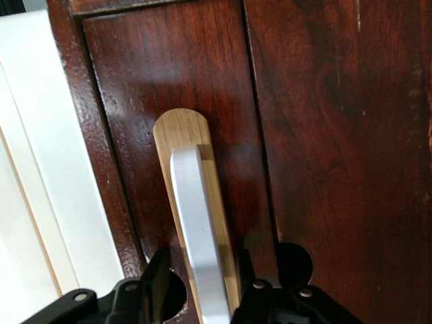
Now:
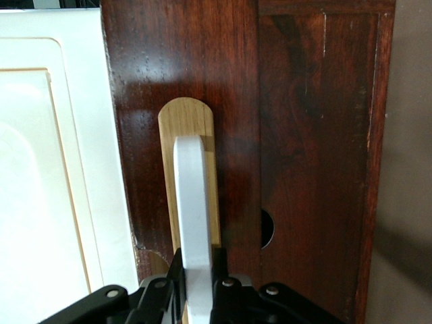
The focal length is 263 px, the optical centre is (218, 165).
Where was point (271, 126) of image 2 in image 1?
[296, 134]
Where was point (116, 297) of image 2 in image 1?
on the gripper
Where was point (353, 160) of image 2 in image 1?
[411, 166]
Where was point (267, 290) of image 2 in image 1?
on the gripper
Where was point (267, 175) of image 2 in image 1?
[298, 200]
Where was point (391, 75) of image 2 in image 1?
out of view
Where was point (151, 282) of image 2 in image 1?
on the gripper
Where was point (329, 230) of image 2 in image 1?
[387, 259]
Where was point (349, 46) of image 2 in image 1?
[395, 10]
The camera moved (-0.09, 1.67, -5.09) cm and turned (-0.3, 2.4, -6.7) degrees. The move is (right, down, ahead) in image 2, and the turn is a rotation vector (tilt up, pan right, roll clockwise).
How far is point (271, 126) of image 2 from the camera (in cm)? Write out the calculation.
Match in image 1: (296, 134)
Lens distortion: small
With the camera's turn undone = (296, 134) rotated by (0.3, -2.4, 6.7) degrees = (287, 142)
Shift in x = 287 - 271 = 16 px
Pixels from centre = 287 - 218 = 69 px
Depth = (focal length * move right - pixels from centre * move ahead) / shift = (263 * (-0.09) - 69 * (-5.09)) / 16 = (-23.67 - (-351.21)) / 16 = 327.54 / 16 = 20.5 cm
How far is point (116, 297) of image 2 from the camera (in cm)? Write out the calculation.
Match in image 1: it moves with the camera, so can't triangulate
Depth: about 10.4 cm
